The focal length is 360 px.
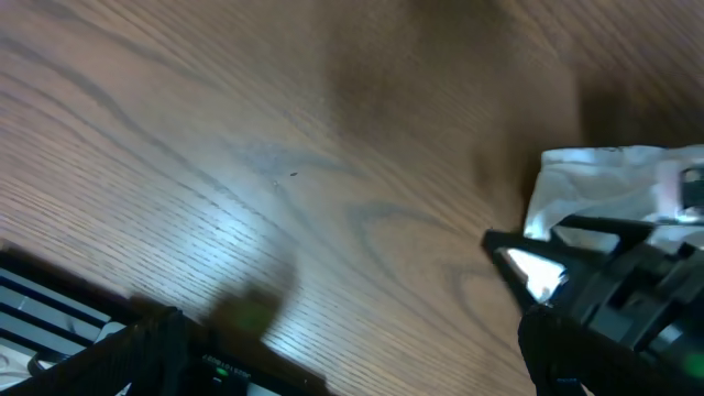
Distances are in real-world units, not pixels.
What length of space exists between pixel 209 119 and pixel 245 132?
3.1 cm

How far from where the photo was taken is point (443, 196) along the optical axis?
331 millimetres

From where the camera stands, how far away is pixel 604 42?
0.32 metres

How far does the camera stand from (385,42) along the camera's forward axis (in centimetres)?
30.3

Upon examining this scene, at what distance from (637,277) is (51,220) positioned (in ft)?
1.37

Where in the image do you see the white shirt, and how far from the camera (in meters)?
[600,188], 0.306 meters

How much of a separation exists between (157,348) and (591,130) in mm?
385

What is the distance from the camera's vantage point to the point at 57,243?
11.75 inches

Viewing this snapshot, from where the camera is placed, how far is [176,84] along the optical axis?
289 millimetres

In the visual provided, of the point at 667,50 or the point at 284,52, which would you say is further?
the point at 667,50

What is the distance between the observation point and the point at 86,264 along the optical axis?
11.97 inches

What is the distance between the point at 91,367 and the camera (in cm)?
6.2

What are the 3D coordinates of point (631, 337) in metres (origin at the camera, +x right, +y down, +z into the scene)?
(0.147, 0.074, 0.187)

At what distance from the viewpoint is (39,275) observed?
0.968 ft

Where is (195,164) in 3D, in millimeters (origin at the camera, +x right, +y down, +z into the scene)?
(-134, -29, 301)

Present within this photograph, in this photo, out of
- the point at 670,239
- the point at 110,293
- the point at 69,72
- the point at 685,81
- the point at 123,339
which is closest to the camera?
the point at 123,339

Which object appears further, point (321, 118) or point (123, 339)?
point (321, 118)

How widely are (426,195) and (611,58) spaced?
213mm
